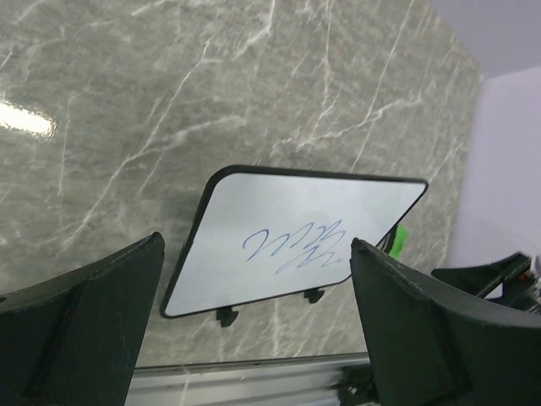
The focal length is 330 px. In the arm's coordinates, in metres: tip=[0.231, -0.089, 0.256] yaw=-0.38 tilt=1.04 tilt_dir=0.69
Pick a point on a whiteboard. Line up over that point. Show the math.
Whiteboard: at (273, 232)
Going straight down, the gripper lands at: (114, 215)
Gap right in the picture ≈ 0.121 m
Gap up in the picture ≈ -0.013 m
Picture right, in the arm's axes = (cos(yaw), sin(yaw)) = (cos(-0.38), sin(-0.38)) = (0.929, -0.371)
Picture up, in the arm's axes = (-sin(yaw), cos(yaw)) = (0.371, 0.929)
Move = gap right × picture right + gap up × picture up = 0.121 × (0.929, -0.371) + (-0.013) × (0.371, 0.929) = (0.108, -0.057) m
Goal = tip + move = (0.231, -0.089) + (0.108, -0.057) = (0.339, -0.146) m
Distance to move = √(0.108² + (-0.057)²) = 0.122 m
Lined up to begin with (within 0.02 m)? 0.122 ≥ 0.02, so no
